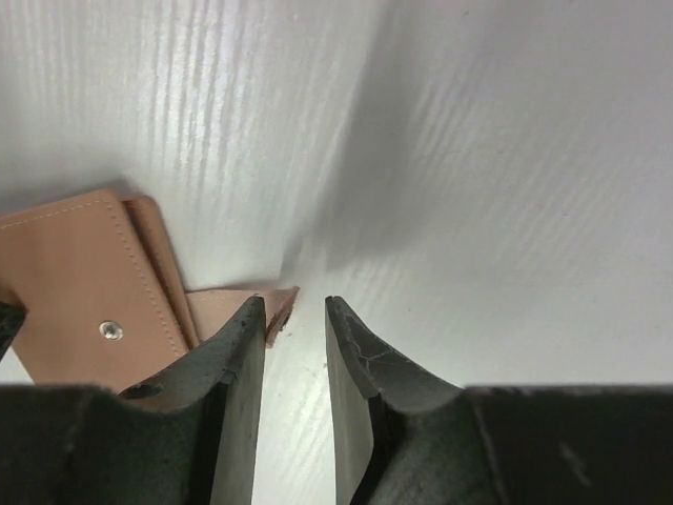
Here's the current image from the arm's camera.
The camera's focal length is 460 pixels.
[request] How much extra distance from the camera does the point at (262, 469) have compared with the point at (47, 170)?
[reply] 75 millimetres
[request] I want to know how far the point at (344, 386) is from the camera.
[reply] 91 millimetres
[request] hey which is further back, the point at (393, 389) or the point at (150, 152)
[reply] The point at (150, 152)
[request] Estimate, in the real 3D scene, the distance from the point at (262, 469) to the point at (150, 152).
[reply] 164 millimetres
